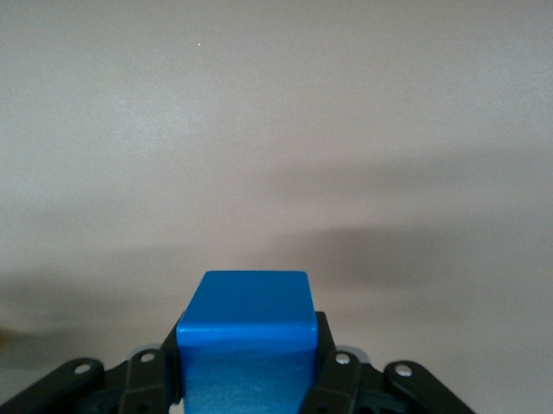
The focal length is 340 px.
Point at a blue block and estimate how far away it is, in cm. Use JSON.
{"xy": [246, 328], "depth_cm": 12.4}
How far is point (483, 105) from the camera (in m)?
0.28
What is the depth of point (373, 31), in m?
0.27
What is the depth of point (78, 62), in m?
0.29
